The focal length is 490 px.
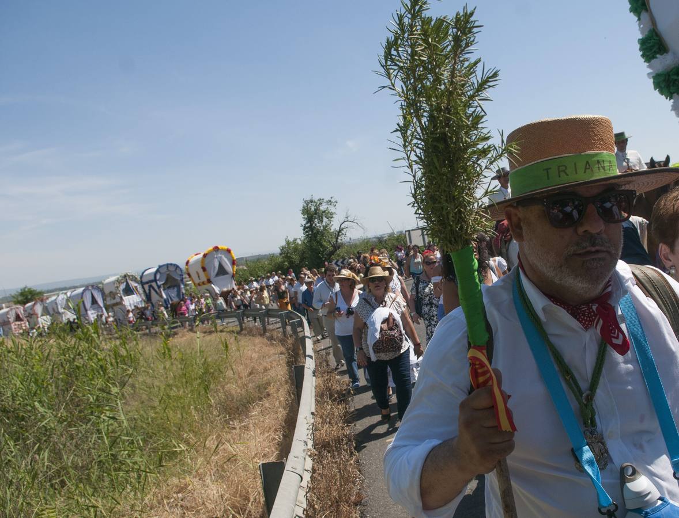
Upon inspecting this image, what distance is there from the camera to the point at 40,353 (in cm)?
660

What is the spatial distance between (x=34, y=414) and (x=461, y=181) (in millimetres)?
5916

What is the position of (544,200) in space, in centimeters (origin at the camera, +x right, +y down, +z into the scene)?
(70, -20, 166)

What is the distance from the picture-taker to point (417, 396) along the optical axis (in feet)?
5.29

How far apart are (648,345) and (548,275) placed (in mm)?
403

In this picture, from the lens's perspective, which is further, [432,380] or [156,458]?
[156,458]

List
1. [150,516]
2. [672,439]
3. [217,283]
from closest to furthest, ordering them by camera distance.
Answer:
[672,439] < [150,516] < [217,283]

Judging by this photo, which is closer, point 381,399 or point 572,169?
point 572,169

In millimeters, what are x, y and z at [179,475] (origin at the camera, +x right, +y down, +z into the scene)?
(-1582, 2147, 4809)

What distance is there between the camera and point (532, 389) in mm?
1536

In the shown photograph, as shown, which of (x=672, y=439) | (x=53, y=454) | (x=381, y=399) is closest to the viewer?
(x=672, y=439)

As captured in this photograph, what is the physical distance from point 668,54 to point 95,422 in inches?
241

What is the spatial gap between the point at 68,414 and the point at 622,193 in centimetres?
606

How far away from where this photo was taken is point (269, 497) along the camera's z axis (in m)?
2.74

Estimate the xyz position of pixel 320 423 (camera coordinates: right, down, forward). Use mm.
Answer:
(-211, 1800, 5316)

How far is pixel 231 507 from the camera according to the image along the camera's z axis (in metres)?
3.94

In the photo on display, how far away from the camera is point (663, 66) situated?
2717mm

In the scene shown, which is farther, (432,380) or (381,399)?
(381,399)

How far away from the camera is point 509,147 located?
54.2 inches

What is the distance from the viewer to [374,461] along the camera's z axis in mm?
5105

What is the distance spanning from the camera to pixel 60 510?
4.07 metres

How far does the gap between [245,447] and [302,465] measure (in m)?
2.03

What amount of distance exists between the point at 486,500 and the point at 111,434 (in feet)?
16.3
